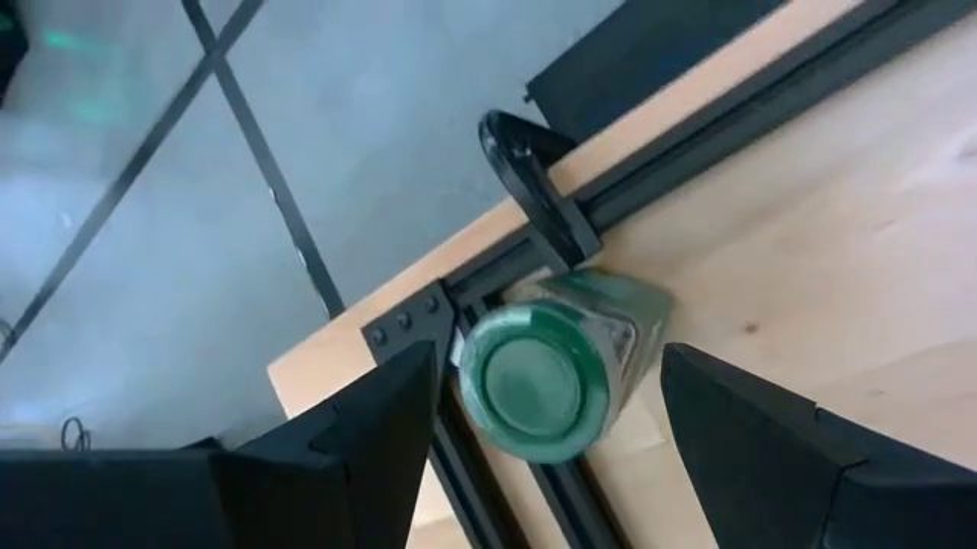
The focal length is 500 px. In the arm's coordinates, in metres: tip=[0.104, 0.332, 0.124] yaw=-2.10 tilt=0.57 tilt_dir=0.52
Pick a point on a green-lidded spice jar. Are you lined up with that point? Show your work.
Green-lidded spice jar: at (561, 349)
Going straight down, the gripper lands at: (578, 344)
Offset right in the picture ≈ -0.003 m
Offset up in the picture ≈ -0.001 m
Picture right, in the arm's axes = (cos(yaw), sin(yaw)) = (cos(-2.10), sin(-2.10)) = (-0.505, -0.863)
Picture up, in the arm's axes = (-sin(yaw), cos(yaw)) = (0.863, -0.505)
Move = offset right · picture right + offset up · picture up = -0.003 · (-0.505, -0.863) + (-0.001) · (0.863, -0.505) = (0.001, 0.003) m
New position = tip + move = (0.104, 0.332) + (0.001, 0.003) = (0.105, 0.335) m
Distance to move = √(0.001² + 0.003²) = 0.003 m
Lined up (within 0.02 m)? 0.003 < 0.02, so yes
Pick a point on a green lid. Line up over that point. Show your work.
Green lid: at (535, 374)
Going straight down, the gripper lands at: (578, 344)
Offset right in the picture ≈ -0.010 m
Offset up in the picture ≈ -0.008 m
Picture right, in the arm's axes = (cos(yaw), sin(yaw)) = (cos(-2.10), sin(-2.10)) = (-0.505, -0.863)
Picture up, in the arm's axes = (-sin(yaw), cos(yaw)) = (0.863, -0.505)
Move = offset right · picture right + offset up · picture up = -0.010 · (-0.505, -0.863) + (-0.008) · (0.863, -0.505) = (-0.002, 0.013) m
New position = tip + move = (0.104, 0.332) + (-0.002, 0.013) = (0.102, 0.345) m
Distance to move = √((-0.002)² + 0.013²) = 0.013 m
Lined up already (within 0.02 m)? 0.013 < 0.02, so yes
